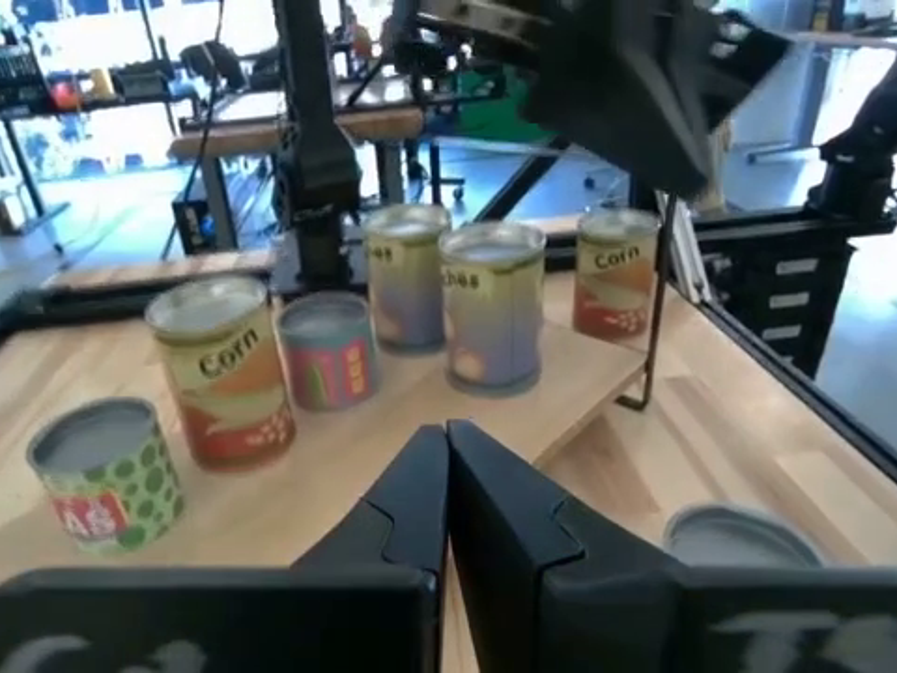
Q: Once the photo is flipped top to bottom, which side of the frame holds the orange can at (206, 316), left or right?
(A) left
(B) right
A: (A)
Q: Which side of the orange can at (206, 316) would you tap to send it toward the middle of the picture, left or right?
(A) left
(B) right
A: (A)
